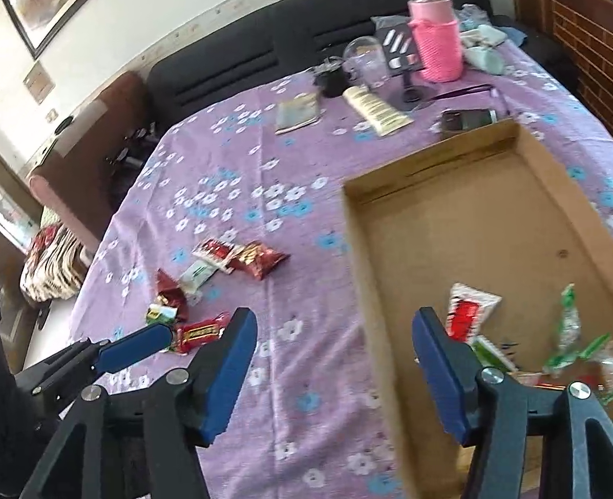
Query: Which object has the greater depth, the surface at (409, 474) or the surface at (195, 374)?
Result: The surface at (409, 474).
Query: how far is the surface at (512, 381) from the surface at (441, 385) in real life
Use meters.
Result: 0.022 m.
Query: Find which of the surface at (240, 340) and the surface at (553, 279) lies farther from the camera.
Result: The surface at (553, 279).
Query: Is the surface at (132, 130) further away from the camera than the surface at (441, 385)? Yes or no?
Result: Yes.
